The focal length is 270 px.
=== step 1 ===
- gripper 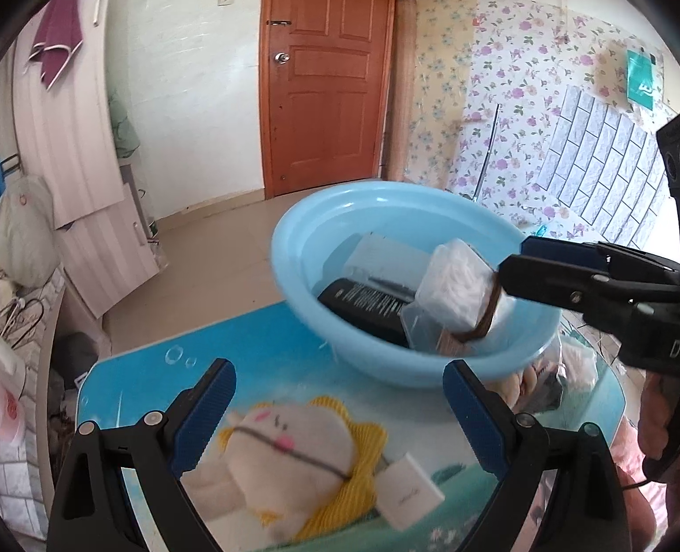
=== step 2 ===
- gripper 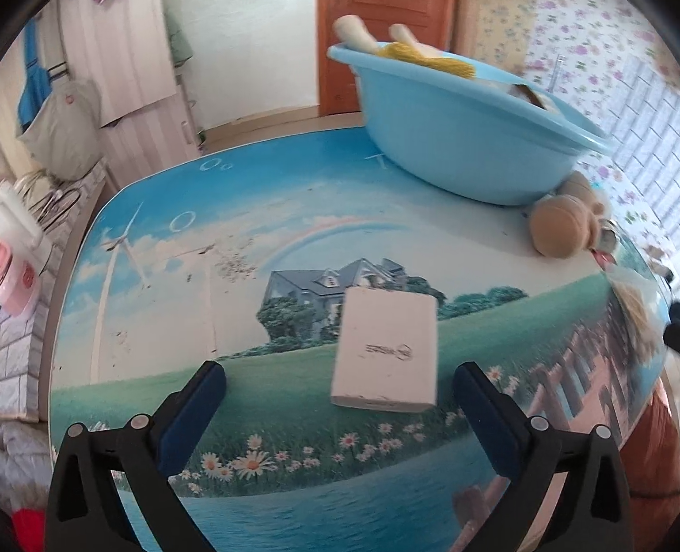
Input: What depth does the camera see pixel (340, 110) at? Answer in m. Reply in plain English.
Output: I'd say 1.511 m.
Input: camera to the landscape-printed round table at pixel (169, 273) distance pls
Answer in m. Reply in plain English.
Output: 0.146 m or so.
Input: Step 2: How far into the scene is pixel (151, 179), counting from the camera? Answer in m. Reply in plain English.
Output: Its depth is about 0.218 m.
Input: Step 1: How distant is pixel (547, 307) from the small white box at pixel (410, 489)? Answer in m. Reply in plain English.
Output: Just about 0.165 m.
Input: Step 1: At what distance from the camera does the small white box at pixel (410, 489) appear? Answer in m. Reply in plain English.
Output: The small white box at pixel (410, 489) sits about 0.127 m away.
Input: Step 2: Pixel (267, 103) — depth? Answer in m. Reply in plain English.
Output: It's about 1.321 m away.
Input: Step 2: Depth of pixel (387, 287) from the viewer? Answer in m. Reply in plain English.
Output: 0.141 m or so.
